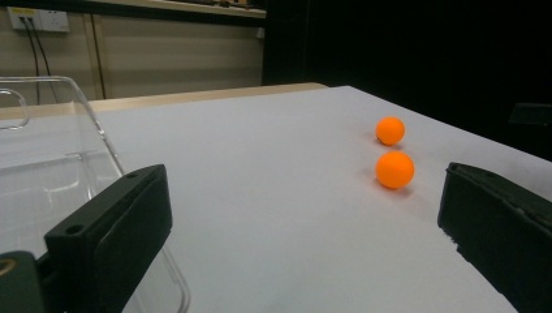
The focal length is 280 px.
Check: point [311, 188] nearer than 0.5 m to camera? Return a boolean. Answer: True
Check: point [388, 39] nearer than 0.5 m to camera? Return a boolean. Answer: False
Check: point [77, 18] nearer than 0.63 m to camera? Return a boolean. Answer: False
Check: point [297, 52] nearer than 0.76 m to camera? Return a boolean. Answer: False
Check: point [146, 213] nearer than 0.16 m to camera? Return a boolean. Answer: True
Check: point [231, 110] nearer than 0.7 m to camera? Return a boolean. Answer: True
